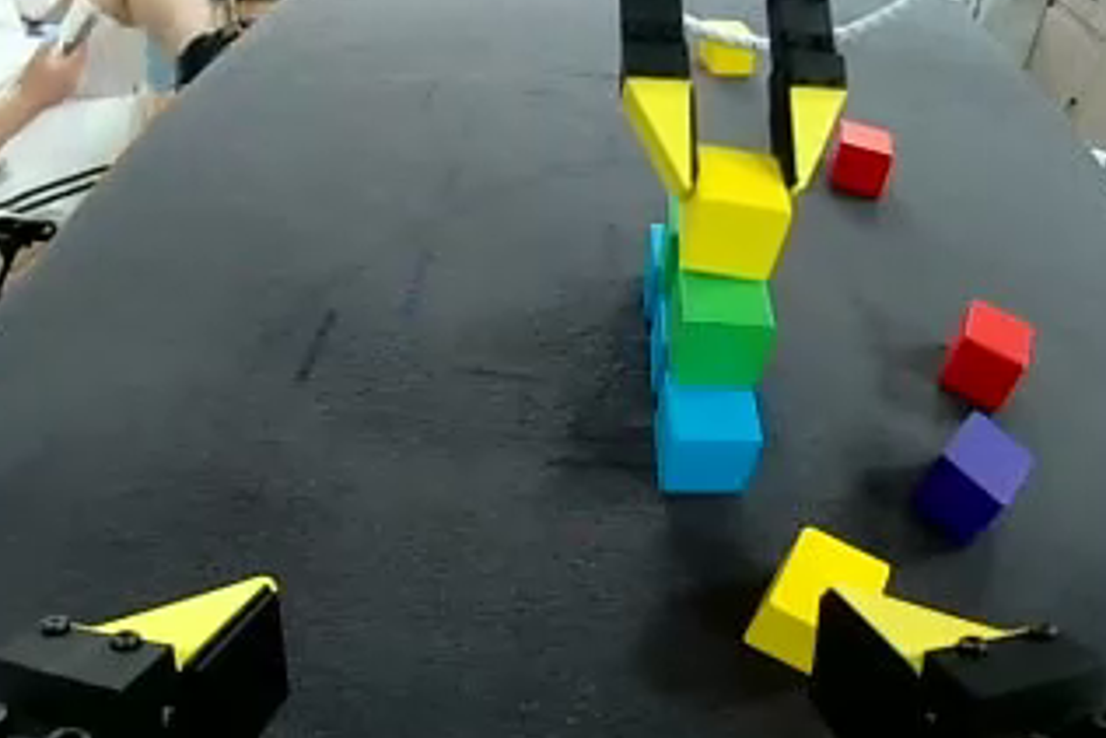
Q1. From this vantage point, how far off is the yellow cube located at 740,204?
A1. Approx. 218 mm.

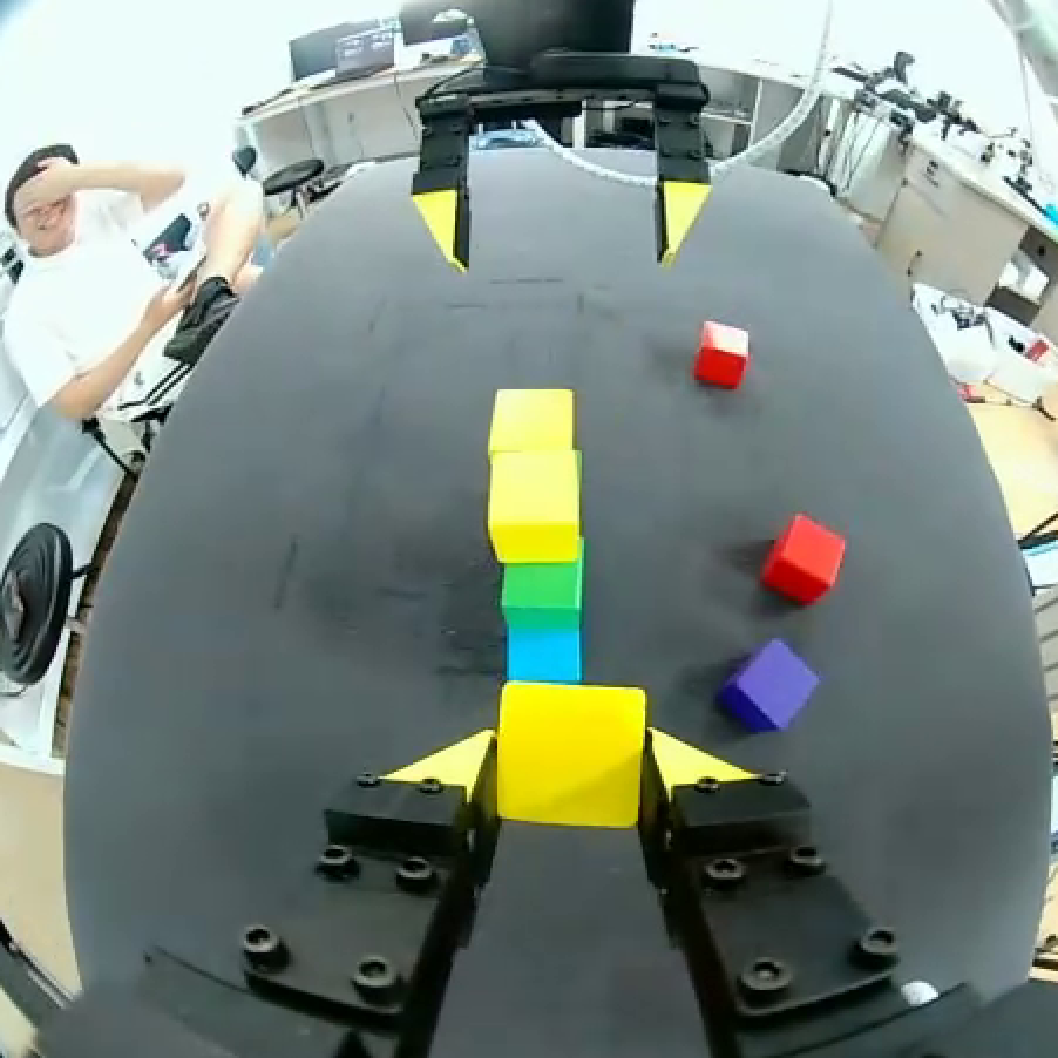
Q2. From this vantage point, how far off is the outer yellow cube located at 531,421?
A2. Approx. 183 mm.

